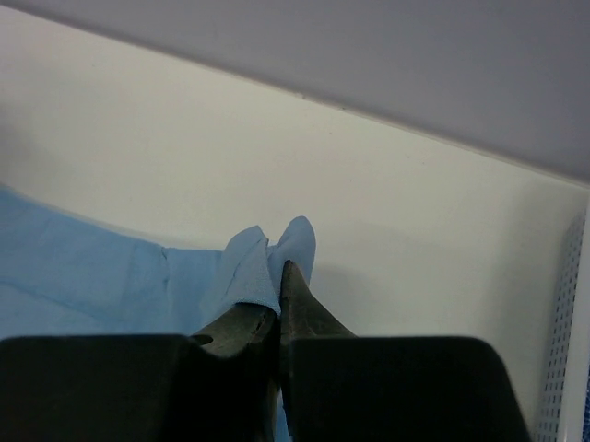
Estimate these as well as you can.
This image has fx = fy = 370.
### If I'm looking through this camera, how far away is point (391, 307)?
14.4 inches

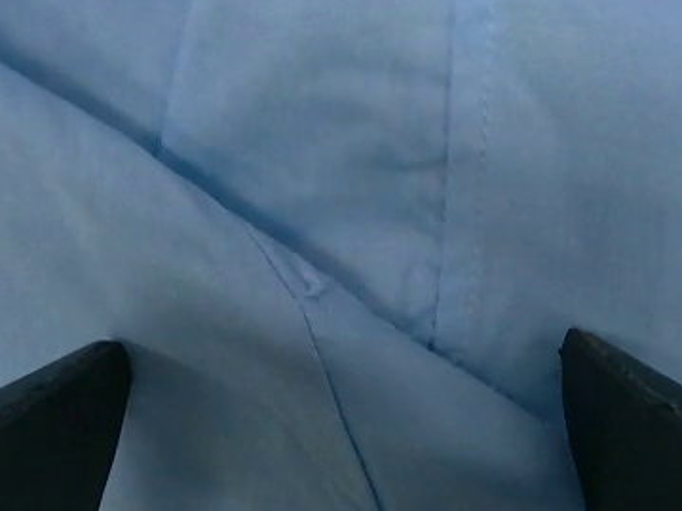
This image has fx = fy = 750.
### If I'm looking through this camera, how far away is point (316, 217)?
5.4 inches

